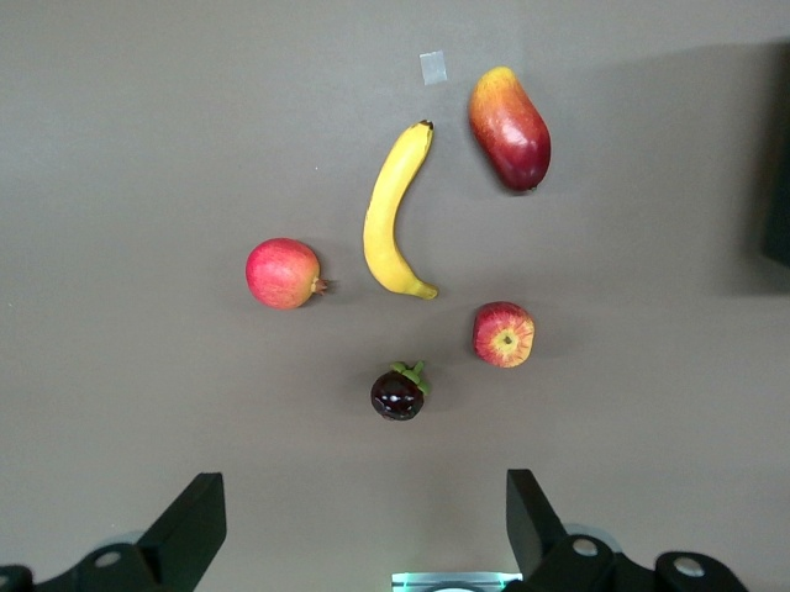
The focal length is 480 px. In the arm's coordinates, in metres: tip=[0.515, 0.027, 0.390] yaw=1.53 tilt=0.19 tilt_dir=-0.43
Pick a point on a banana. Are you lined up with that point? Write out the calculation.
Banana: at (388, 265)
Going straight down, the gripper lands at: (415, 264)
Gap right in the image ≈ -0.027 m
Gap up in the image ≈ 0.005 m
Image right, in the arm's axes = (cos(yaw), sin(yaw)) = (cos(1.53), sin(1.53)) = (0.041, 0.999)
Image up, in the arm's axes = (-sin(yaw), cos(yaw)) = (-0.999, 0.041)
Move = gap right × image right + gap up × image up = -0.027 × (0.041, 0.999) + 0.005 × (-0.999, 0.041) = (-0.006, -0.027) m
Target = tip + move = (0.515, 0.027) + (-0.006, -0.027) = (0.509, 0.000) m
Distance to move = √((-0.006)² + (-0.027)²) = 0.028 m
Lined up (within 0.02 m)? 0.028 ≥ 0.02, so no
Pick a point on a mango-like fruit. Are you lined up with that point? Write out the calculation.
Mango-like fruit: at (509, 126)
Going straight down, the gripper lands at: (415, 264)
Gap right in the image ≈ 0.093 m
Gap up in the image ≈ 0.143 m
Image right, in the arm's axes = (cos(yaw), sin(yaw)) = (cos(1.53), sin(1.53)) = (0.041, 0.999)
Image up, in the arm's axes = (-sin(yaw), cos(yaw)) = (-0.999, 0.041)
Move = gap right × image right + gap up × image up = 0.093 × (0.041, 0.999) + 0.143 × (-0.999, 0.041) = (-0.139, 0.099) m
Target = tip + move = (0.515, 0.027) + (-0.139, 0.099) = (0.376, 0.126) m
Distance to move = √((-0.139)² + 0.099²) = 0.171 m
Lined up (within 0.02 m)? 0.171 ≥ 0.02, so no
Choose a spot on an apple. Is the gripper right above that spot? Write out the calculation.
Apple: at (503, 333)
Going straight down, the gripper lands at: (415, 264)
Gap right in the image ≈ 0.094 m
Gap up in the image ≈ -0.062 m
Image right, in the arm's axes = (cos(yaw), sin(yaw)) = (cos(1.53), sin(1.53)) = (0.041, 0.999)
Image up, in the arm's axes = (-sin(yaw), cos(yaw)) = (-0.999, 0.041)
Move = gap right × image right + gap up × image up = 0.094 × (0.041, 0.999) + (-0.062) × (-0.999, 0.041) = (0.066, 0.091) m
Target = tip + move = (0.515, 0.027) + (0.066, 0.091) = (0.581, 0.118) m
Distance to move = √(0.066² + 0.091²) = 0.112 m
Lined up (within 0.02 m)? 0.112 ≥ 0.02, so no
